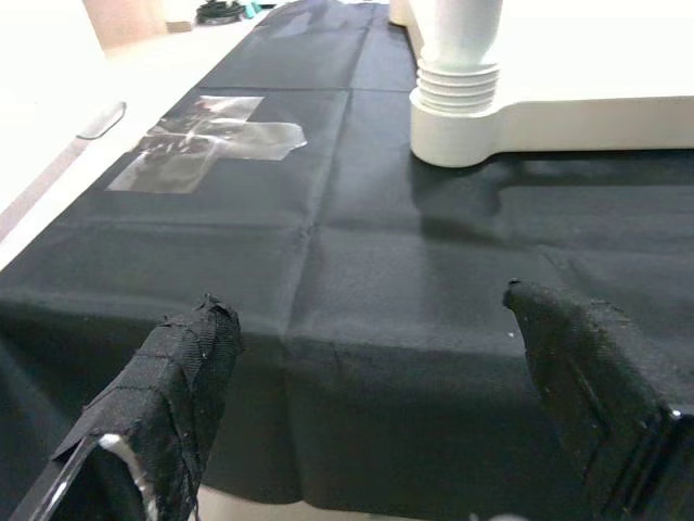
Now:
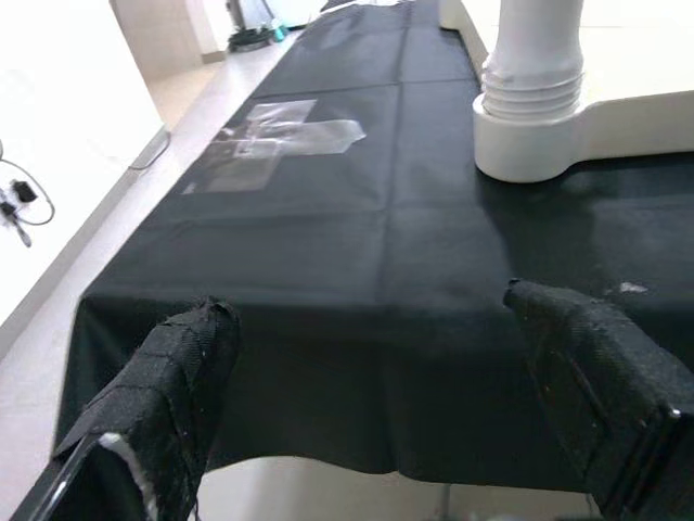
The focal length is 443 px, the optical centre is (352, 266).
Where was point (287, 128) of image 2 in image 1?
[228, 126]
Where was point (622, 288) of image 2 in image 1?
hidden
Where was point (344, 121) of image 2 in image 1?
[287, 124]
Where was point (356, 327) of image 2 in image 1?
[264, 352]
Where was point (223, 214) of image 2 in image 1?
[146, 217]
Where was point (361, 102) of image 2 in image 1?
[308, 105]
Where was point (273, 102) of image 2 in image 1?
[219, 95]
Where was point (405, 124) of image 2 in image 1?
[347, 134]
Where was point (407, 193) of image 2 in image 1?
[336, 211]
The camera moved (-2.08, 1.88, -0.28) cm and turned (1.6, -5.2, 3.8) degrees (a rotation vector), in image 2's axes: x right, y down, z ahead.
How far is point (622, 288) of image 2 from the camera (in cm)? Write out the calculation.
Same point in image 1: hidden, so can't triangulate
Estimated depth ≈ 19.2 cm
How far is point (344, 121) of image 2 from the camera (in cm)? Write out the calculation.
Same point in image 1: (287, 124)
Lens distortion: small
Corrected for the turn = (287, 124) rotated by (-1.6, 5.2, -3.8) degrees = (319, 142)
Parallax in x = 319 - 344 = -25 px
Pixels from centre = 319 - 352 = -33 px
Depth = (focal length * move right - pixels from centre * move ahead) / parallax = (443 * (-2.08) - (-33) * (-0.28)) / (-25) = (-921.44 - 9.24) / (-25) = -930.68 / (-25) = 37.2 cm
